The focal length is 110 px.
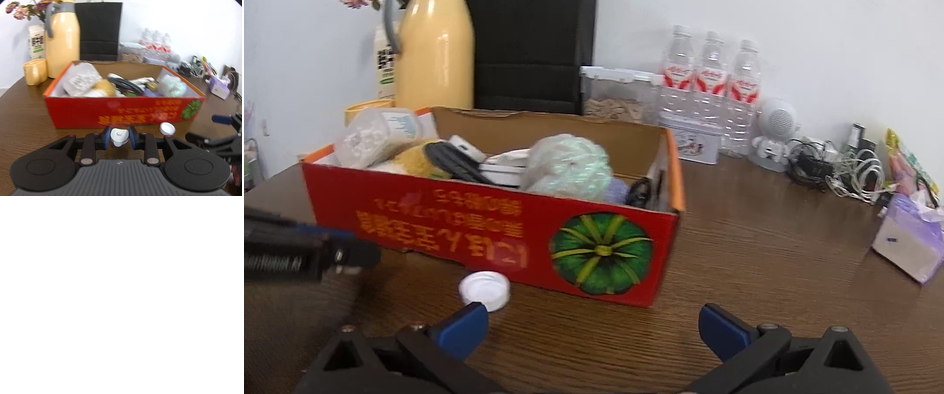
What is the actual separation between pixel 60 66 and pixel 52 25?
15.6 centimetres

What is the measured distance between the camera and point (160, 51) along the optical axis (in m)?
0.567

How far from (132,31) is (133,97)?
53.4cm

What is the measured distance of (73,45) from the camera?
0.346m

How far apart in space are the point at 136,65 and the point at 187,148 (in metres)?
0.340

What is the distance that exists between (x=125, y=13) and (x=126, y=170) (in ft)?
2.181

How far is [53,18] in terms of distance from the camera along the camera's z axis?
260mm

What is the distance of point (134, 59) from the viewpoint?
497 mm

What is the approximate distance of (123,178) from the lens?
47mm

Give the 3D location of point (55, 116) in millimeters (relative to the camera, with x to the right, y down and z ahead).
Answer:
(-108, 26, 166)

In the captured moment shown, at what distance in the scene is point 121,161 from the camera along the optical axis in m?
0.061

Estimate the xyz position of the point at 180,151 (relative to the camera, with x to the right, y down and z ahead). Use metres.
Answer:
(0.042, 0.036, 0.065)

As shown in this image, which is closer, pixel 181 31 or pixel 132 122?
pixel 132 122

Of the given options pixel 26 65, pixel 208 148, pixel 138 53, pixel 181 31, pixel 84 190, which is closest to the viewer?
pixel 84 190

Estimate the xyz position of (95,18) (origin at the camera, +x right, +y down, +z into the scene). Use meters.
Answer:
(-0.112, -0.367, 0.394)

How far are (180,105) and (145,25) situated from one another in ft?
1.785

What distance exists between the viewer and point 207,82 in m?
0.556

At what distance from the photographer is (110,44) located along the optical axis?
18.30 inches

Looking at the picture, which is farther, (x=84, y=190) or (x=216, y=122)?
(x=216, y=122)

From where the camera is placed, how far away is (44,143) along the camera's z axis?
15.1 centimetres

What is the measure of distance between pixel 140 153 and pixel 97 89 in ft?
0.462

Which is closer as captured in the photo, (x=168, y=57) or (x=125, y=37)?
(x=125, y=37)

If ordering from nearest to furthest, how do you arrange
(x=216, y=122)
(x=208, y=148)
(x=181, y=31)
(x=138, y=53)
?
1. (x=208, y=148)
2. (x=216, y=122)
3. (x=138, y=53)
4. (x=181, y=31)
